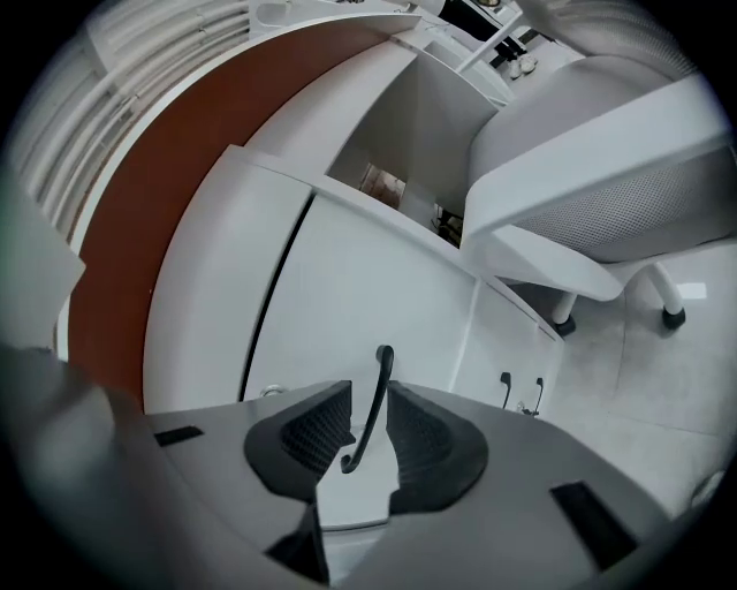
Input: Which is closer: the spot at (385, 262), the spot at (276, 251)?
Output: spot at (276, 251)
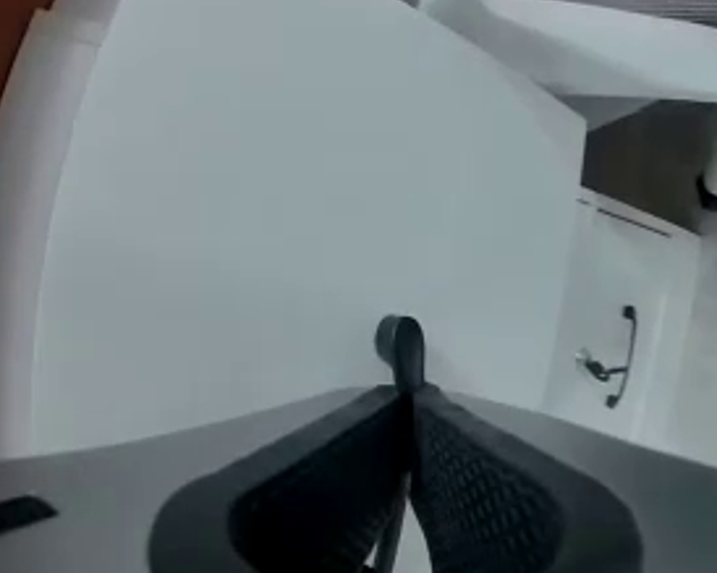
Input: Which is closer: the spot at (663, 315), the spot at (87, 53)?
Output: spot at (87, 53)
